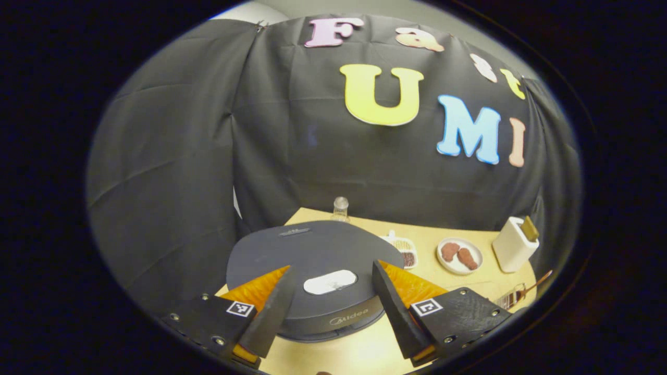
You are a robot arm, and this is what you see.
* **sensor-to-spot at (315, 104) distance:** 640 millimeters
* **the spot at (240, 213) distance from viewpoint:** 812 millimeters
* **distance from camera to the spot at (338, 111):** 639 millimeters
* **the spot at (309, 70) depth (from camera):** 573 millimeters
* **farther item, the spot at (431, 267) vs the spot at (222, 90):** the spot at (222, 90)
